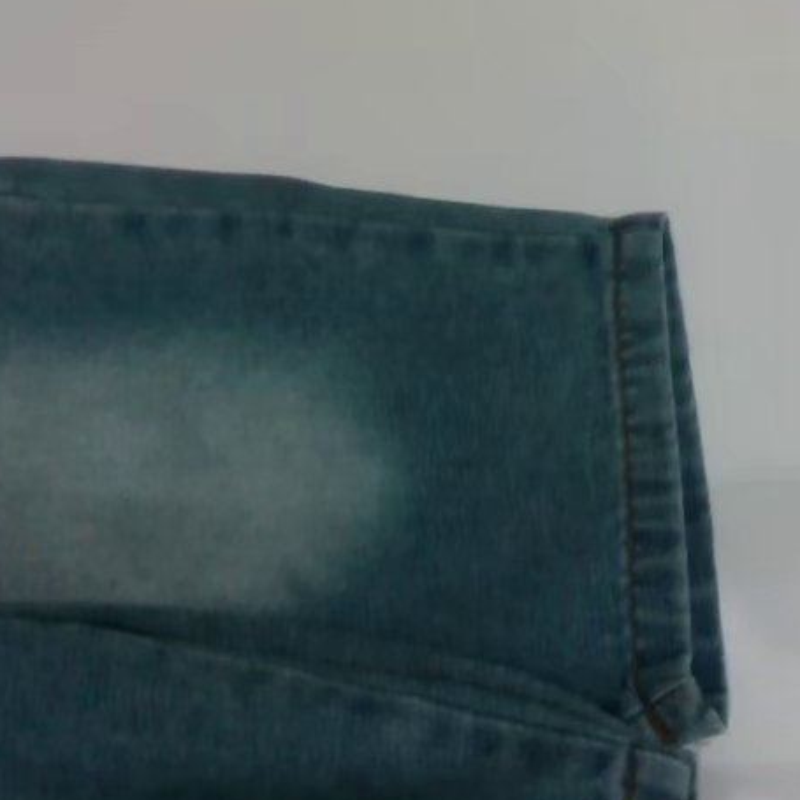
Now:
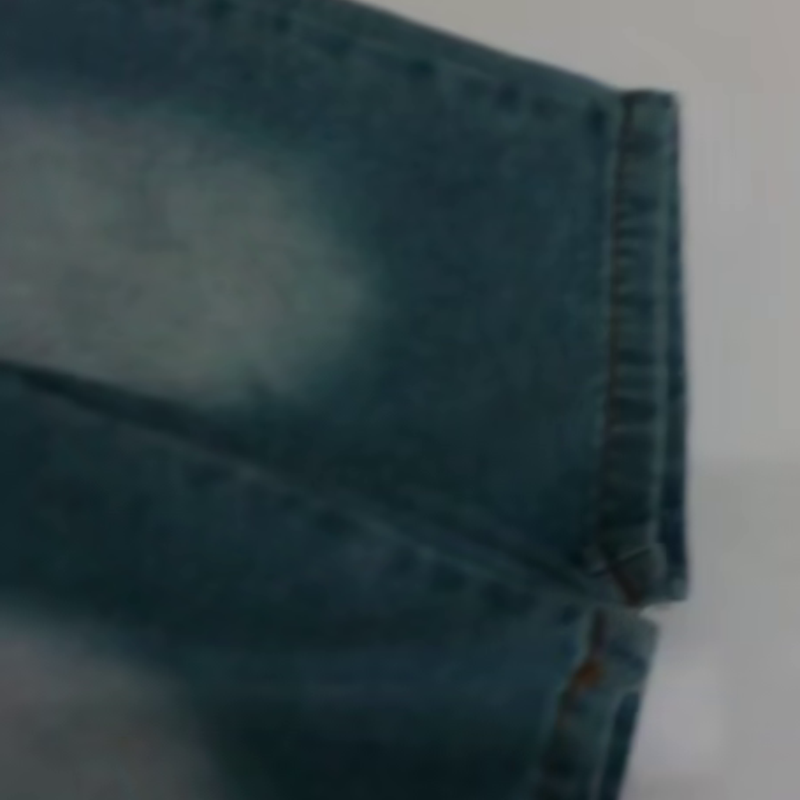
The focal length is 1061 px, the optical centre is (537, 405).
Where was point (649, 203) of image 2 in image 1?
[650, 327]
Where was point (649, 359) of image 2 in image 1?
[665, 486]
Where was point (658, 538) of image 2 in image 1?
[691, 672]
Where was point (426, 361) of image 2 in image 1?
[451, 526]
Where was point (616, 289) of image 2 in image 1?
[627, 420]
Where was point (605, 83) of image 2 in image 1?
[595, 216]
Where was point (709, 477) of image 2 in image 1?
[744, 593]
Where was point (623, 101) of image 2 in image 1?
[612, 231]
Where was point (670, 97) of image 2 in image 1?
[659, 218]
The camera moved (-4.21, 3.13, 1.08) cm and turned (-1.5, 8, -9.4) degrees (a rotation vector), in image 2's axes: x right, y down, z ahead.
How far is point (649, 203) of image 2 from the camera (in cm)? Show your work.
Match in image 1: (650, 327)
Lens distortion: small
Corrected for the turn = (650, 327) rotated by (1.5, -8, 9.4) degrees = (516, 307)
Parallax in x = 516 - 649 = -133 px
Pixels from centre = 516 - 537 = -21 px
Depth = (focal length · move right - pixels from centre · move ahead) / parallax = (1061 · (-4.21) - (-21) · 1.08) / (-133) = (-4466.81 - (-22.68)) / (-133) = -4444.13 / (-133) = 33.4 cm
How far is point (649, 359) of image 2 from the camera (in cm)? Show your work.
Match in image 1: (665, 486)
Lens distortion: small
Corrected for the turn = (665, 486) rotated by (1.5, -8, 9.4) degrees = (504, 465)
Parallax in x = 504 - 649 = -145 px
Pixels from centre = 504 - 537 = -33 px
Depth = (focal length · move right - pixels from centre · move ahead) / parallax = (1061 · (-4.21) - (-33) · 1.08) / (-145) = (-4466.81 - (-35.64)) / (-145) = -4431.17 / (-145) = 30.6 cm
